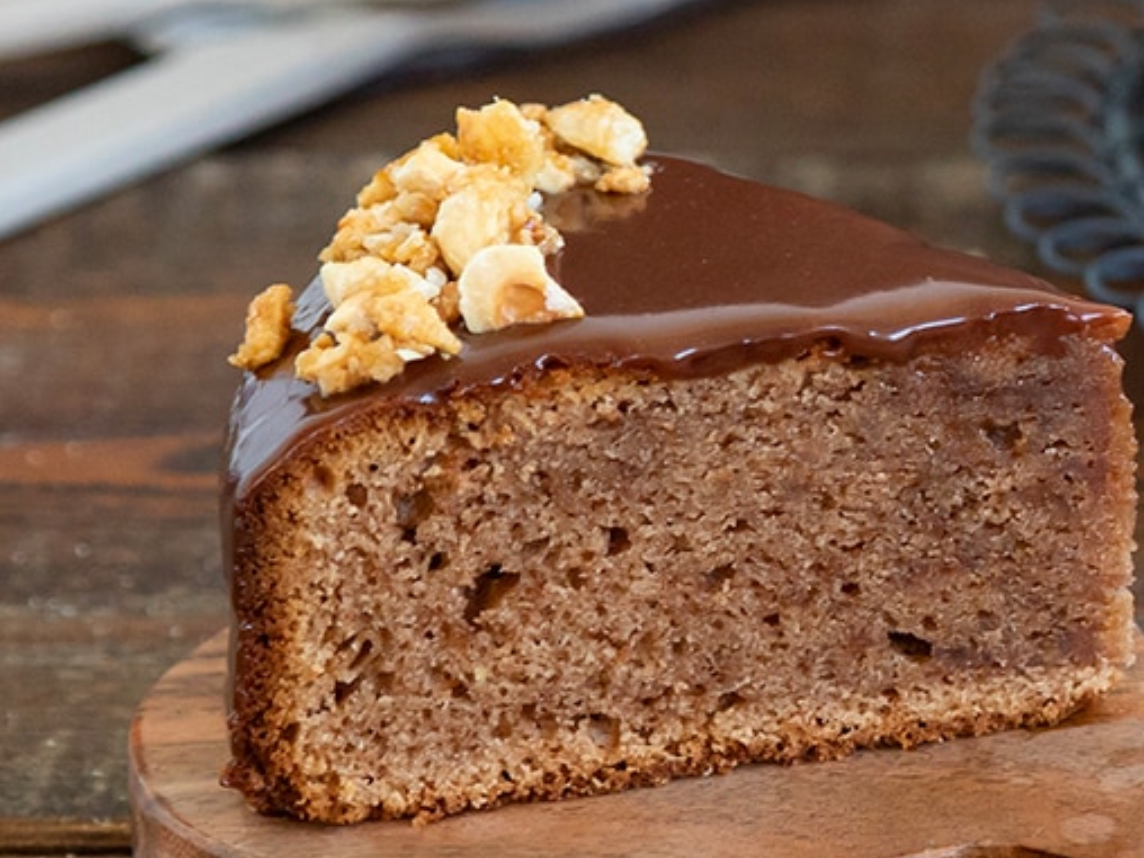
Question: Let me know the length of the chocolate cake at (658, 492).
(1) 23.0 cm (2) 10.7 cm (3) 2.3 cm (4) 4.9 cm
Answer: 2

Question: For my lab report, what is the width of the chocolate cake at (658, 492)?
(1) 7.3 cm (2) 14.2 cm
Answer: 1

Question: Say the depth of the chocolate cake at (658, 492).
(1) 15.0 cm (2) 29.7 cm (3) 58.5 cm (4) 115.3 cm
Answer: 3

